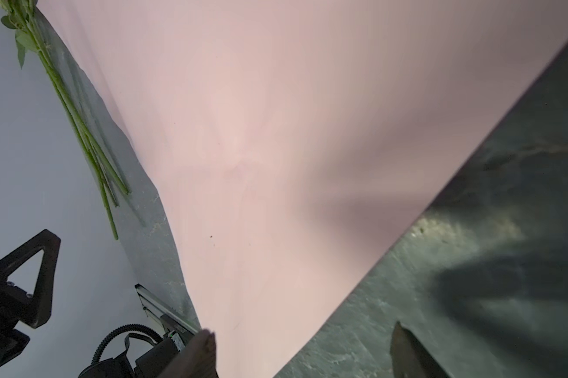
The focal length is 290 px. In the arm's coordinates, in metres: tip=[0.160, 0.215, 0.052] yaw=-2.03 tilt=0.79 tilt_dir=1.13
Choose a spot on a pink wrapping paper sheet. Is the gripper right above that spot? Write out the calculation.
Pink wrapping paper sheet: pixel (306, 67)
Going straight down, the gripper lands at: (367, 278)
Gap right in the picture ≈ -0.027 m
Gap up in the picture ≈ 0.074 m
Picture right, in the arm's axes = (cos(yaw), sin(yaw)) = (cos(-2.03), sin(-2.03)) = (-0.443, -0.896)
Picture up, in the arm's axes = (-sin(yaw), cos(yaw)) = (0.896, -0.443)
Move = gap right · picture right + gap up · picture up = -0.027 · (-0.443, -0.896) + 0.074 · (0.896, -0.443) = (0.078, -0.009) m
New position = tip + move = (0.160, 0.215) + (0.078, -0.009) = (0.238, 0.206) m
Distance to move = √(0.078² + (-0.009)²) = 0.079 m
Lined up (within 0.02 m)? 0.079 ≥ 0.02, so no
